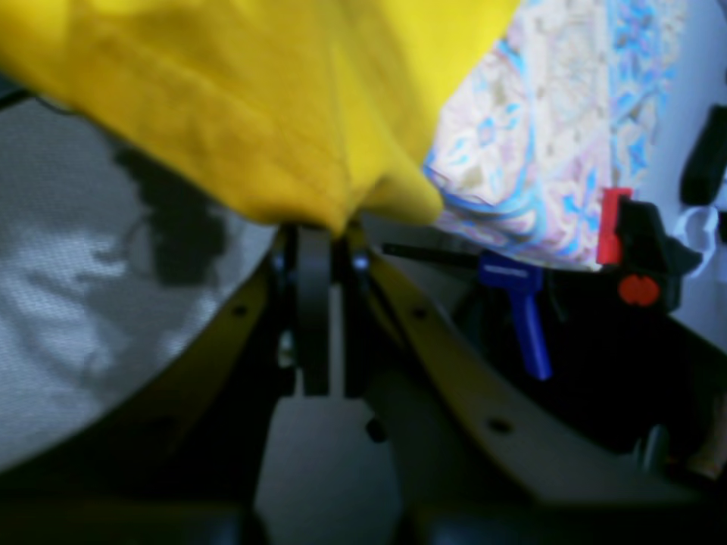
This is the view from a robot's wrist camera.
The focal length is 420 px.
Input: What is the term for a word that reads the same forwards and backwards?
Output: A palindrome
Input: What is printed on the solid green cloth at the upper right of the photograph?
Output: That cloth is not solid green; it has a floral pattern in pale pink, white and blue.
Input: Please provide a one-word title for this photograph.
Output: Grasping
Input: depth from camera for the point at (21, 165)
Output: 66.8 centimetres
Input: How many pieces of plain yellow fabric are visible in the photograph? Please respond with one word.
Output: One
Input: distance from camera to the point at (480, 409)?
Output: 6.1 centimetres
